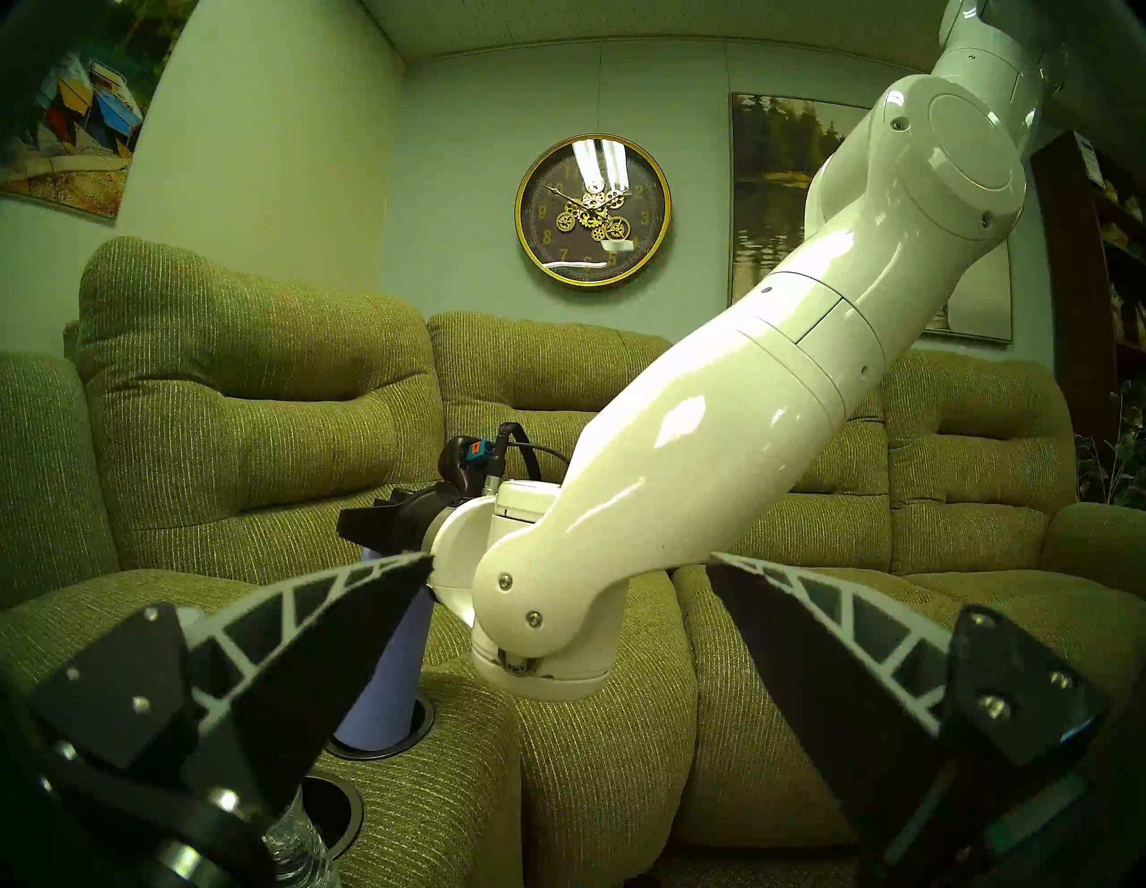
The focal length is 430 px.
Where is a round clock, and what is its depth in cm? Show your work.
Pixel: (594, 205)
Opposite edges: (543, 270), (642, 149)
Span in pixels = sqrt((642 - 543)^2 + (270 - 149)^2) = 156 px
Actual span ≈ 58.7 cm
Depth = focal length * actual span / span in pixels = 430 * 58.7 / 156 = 161.8 cm
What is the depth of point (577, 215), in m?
1.630
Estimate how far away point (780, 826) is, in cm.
59.2
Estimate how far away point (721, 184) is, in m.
1.557
